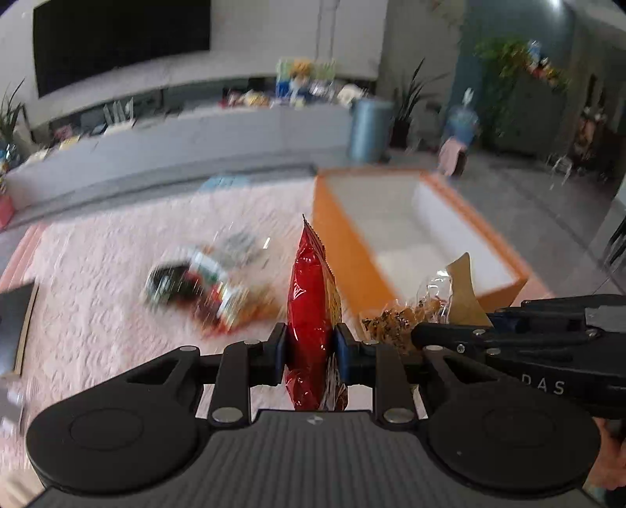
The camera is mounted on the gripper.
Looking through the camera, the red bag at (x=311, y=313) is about 0.134 meters away.
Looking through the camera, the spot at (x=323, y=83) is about 1.727 meters away.
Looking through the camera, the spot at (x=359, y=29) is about 1.538 meters away.
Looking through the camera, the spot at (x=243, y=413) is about 0.063 meters away.
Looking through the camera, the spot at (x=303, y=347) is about 0.130 meters away.
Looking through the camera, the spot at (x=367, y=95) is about 1.735 meters away.
